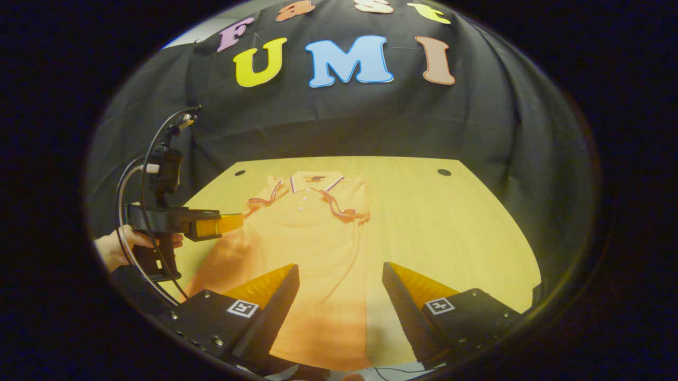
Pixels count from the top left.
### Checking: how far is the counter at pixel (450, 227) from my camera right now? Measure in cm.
32.8

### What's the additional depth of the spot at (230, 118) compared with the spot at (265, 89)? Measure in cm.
8.9

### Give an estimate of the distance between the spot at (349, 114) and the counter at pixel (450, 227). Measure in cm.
59.7

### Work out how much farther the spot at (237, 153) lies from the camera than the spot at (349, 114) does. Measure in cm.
16.5

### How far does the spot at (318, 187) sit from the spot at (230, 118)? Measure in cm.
70.3

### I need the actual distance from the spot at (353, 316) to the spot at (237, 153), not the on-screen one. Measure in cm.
96.7

